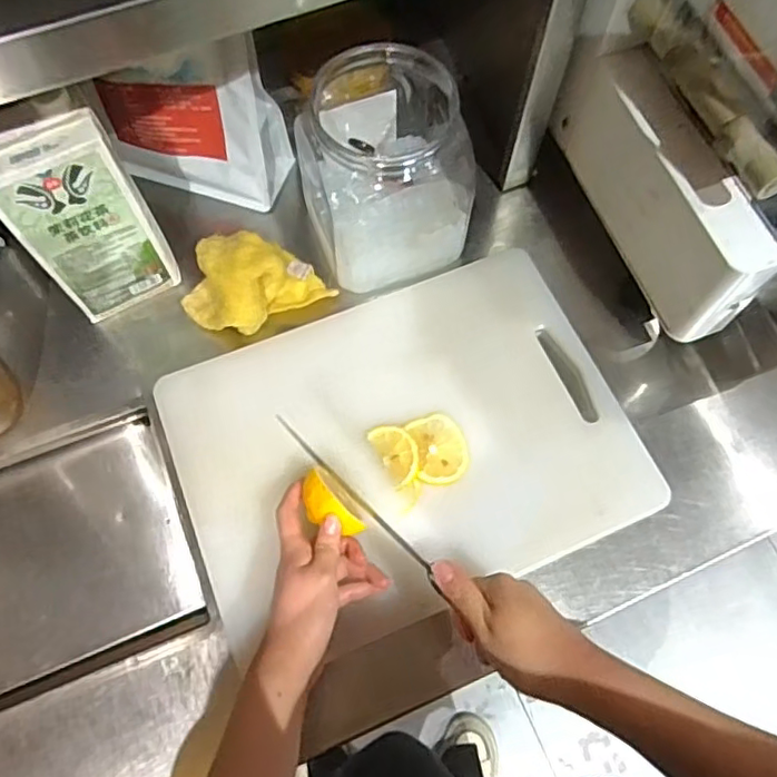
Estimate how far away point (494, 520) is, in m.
0.560
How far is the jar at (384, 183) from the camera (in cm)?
59.1
